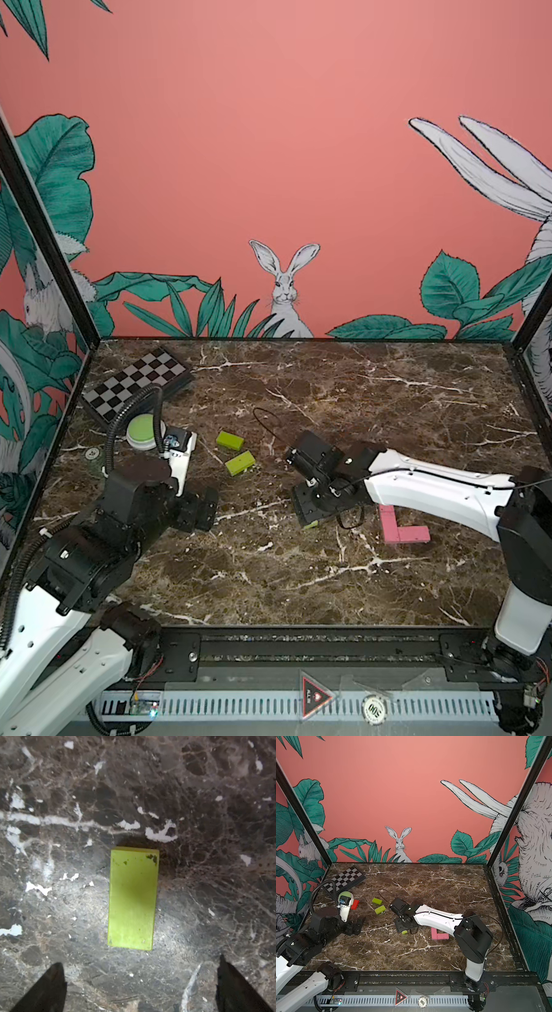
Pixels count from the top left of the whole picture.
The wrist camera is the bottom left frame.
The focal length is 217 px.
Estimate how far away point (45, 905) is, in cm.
15.7
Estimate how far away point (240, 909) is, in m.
0.144
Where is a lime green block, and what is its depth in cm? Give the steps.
Location: (132, 897)
Edge pixels: (129, 948), (135, 848)
Apparent span = √((135 − 129)² + (948 − 848)²) = 100 px
Real span ≈ 6.0 cm
Distance = focal length × real span / apparent span = 217 × 6.0 / 100 = 13.0 cm
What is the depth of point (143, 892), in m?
0.133
